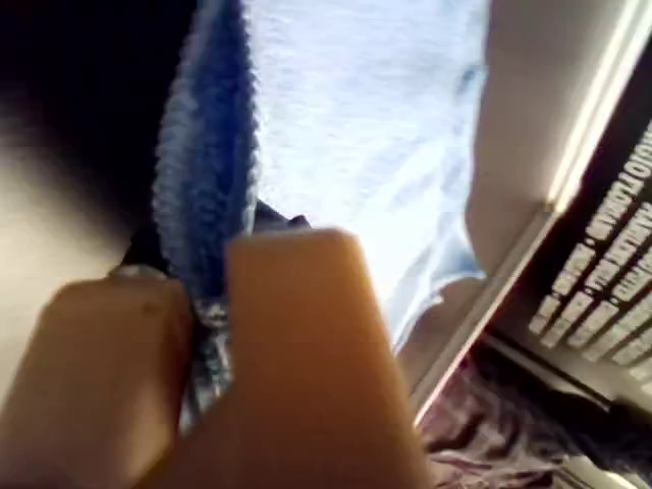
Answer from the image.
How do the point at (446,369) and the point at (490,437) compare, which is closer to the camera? the point at (446,369)
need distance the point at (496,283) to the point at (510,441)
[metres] approx. 0.69 metres
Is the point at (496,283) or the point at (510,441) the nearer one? the point at (496,283)
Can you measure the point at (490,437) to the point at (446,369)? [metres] approx. 0.70 metres
